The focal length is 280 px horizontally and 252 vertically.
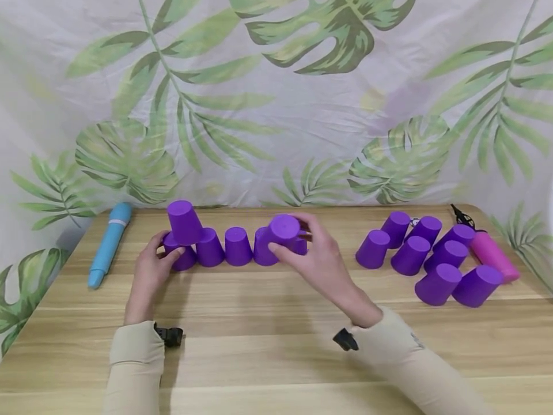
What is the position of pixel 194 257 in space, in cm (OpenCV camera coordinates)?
(-17.6, 11.9, 59.8)

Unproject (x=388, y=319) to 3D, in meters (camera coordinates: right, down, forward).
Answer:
(0.140, 0.156, 0.347)

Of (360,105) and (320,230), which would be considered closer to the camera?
(320,230)

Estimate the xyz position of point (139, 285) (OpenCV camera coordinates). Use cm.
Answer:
(-22.2, 14.1, 45.7)

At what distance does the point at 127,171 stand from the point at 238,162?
0.812 ft

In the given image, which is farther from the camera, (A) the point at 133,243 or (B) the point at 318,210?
(B) the point at 318,210

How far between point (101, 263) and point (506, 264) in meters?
0.83

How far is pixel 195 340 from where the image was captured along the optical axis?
482mm

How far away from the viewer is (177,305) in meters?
0.54

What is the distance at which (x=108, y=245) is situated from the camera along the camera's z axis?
60.7cm

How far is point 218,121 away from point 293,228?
12.58 inches

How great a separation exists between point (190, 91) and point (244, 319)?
0.47 metres

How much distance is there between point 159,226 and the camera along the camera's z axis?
689 millimetres

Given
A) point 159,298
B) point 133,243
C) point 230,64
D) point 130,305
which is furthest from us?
point 133,243

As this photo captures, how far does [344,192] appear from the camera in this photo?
2.334 ft

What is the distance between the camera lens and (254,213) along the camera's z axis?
73.1cm

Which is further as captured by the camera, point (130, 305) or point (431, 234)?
point (431, 234)

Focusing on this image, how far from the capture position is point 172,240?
54.4 centimetres

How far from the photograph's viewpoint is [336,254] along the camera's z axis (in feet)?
1.23

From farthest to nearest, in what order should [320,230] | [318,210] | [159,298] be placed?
[318,210]
[159,298]
[320,230]

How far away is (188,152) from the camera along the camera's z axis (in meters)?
0.60

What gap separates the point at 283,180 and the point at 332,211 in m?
0.17

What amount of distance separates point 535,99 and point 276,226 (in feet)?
1.89
